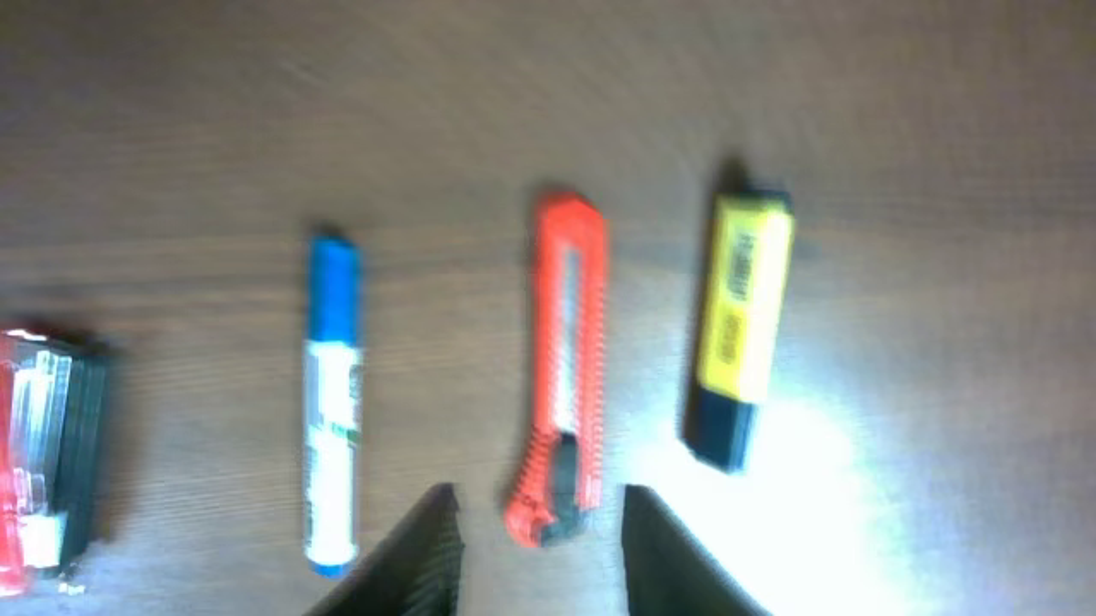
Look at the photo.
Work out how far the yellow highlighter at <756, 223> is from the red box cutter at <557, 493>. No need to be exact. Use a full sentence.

The actual distance between the yellow highlighter at <756, 223> and the red box cutter at <557, 493> is close to 0.13 meters.

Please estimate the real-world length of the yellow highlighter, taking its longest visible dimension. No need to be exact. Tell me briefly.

The estimated length of the yellow highlighter is 0.11 meters.

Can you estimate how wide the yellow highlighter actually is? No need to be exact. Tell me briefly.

The yellow highlighter is roughly 0.03 meters across.

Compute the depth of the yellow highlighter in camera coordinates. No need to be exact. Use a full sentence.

The distance between the lens and the yellow highlighter is 0.21 meters.

